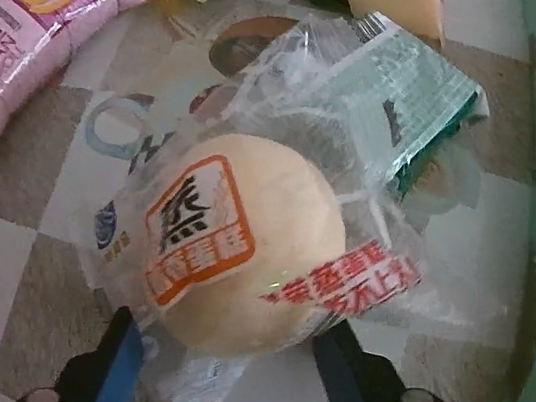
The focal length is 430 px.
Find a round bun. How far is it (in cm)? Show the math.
Location: (293, 213)
Opposite edges: (245, 354), (271, 141)
Size in pixels = √((271 − 245)² + (354 − 141)²) = 215 px
Real size ≈ 4.8 cm
Distance = focal length × real size / size in pixels = 430 × 4.8 / 215 = 9.6 cm
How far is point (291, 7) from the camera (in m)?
0.17
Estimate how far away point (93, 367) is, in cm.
8.8
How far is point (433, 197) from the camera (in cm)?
13.6
